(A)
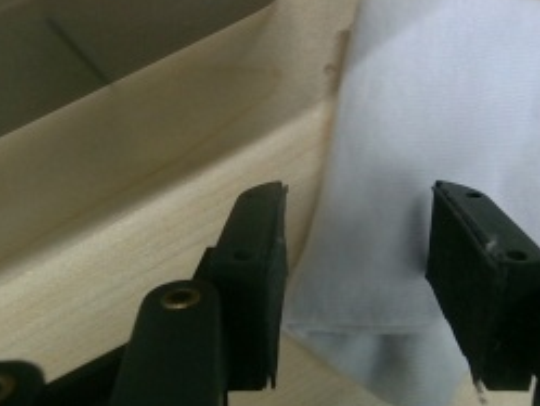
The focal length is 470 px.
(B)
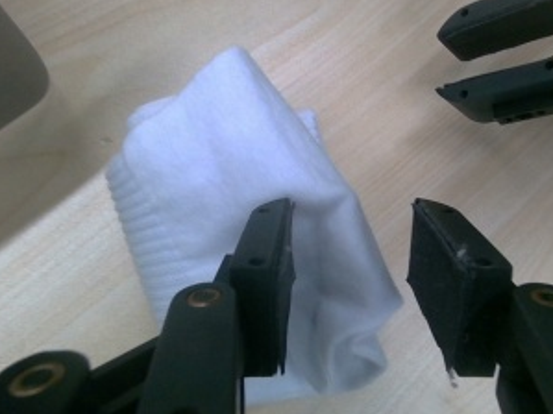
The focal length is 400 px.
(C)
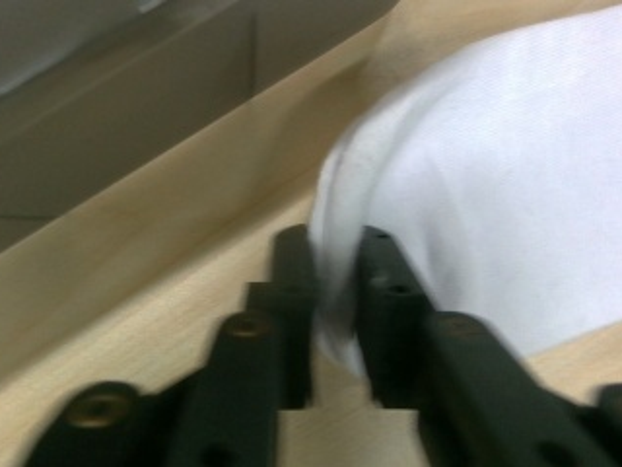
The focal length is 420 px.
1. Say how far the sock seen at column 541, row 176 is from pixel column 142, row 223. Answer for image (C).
Close to 103 mm.
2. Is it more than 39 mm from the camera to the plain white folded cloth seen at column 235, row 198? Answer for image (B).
Yep
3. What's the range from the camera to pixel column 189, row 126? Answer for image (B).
It's about 92 mm away.
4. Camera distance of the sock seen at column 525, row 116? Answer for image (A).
Somewhere near 105 mm.
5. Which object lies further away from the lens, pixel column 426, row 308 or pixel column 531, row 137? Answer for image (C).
Pixel column 531, row 137 is the farther one.
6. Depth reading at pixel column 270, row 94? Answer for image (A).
Somewhere near 128 mm.
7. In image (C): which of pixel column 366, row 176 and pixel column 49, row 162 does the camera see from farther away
It's pixel column 366, row 176.
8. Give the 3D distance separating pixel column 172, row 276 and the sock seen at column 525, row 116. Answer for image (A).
Around 96 mm, point to point.
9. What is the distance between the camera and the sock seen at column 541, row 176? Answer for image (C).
Around 107 mm.
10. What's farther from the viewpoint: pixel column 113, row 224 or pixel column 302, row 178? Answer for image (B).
Pixel column 113, row 224 is more distant.
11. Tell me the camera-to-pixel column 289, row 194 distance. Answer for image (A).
128 mm from the camera.
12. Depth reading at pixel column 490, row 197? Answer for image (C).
103 mm from the camera.
